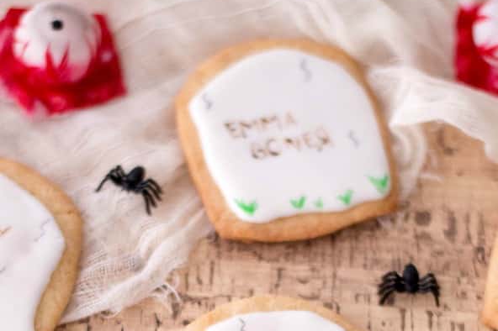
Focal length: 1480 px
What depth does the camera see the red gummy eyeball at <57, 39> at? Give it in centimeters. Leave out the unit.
53.3
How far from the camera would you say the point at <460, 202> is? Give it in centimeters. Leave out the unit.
55.8
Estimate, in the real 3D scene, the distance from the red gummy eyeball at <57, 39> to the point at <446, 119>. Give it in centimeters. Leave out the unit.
14.5
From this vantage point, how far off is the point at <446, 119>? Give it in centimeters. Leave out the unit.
55.0
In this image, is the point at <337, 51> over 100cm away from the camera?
No.
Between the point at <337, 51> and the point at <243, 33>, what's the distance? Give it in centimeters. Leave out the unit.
3.7
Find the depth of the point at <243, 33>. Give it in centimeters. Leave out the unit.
56.9
